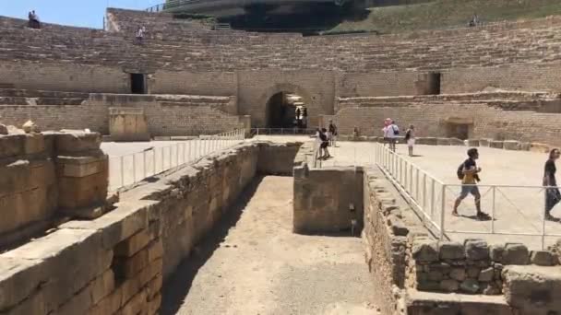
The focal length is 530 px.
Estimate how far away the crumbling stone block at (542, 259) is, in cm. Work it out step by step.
Endpoints: (529, 259), (558, 259)
True size: about 30.9 cm
Size in the image = 558 - 529 = 29 px
Depth = focal length * true size / size in the image = 530 * 30.9 / 29 = 564.7 cm
